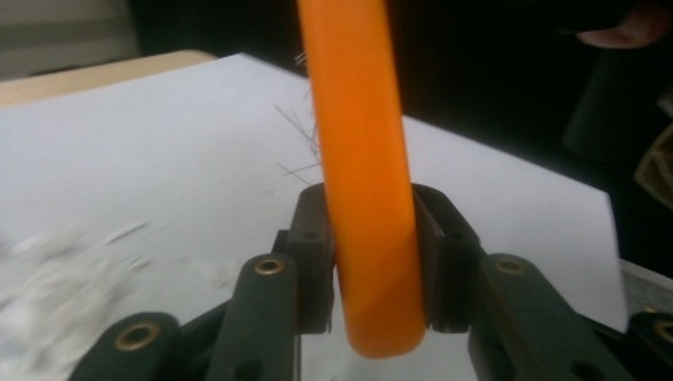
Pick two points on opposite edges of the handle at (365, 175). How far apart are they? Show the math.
Actual size ≈ 2.1 cm
Endpoints: (324, 181), (409, 169)
Size in the image = √((409 − 324)² + (181 − 169)²) = 86 px
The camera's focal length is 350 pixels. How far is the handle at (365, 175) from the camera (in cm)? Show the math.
Depth = focal length × actual size ÷ size in the image = 350 × 2.1 ÷ 86 = 8.5 cm
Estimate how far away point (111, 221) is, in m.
0.217
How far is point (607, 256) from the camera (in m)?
0.279
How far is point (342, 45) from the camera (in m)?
0.081
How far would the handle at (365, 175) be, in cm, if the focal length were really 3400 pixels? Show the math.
Depth = focal length × actual size ÷ size in the image = 3400 × 2.1 ÷ 86 = 83.0 cm
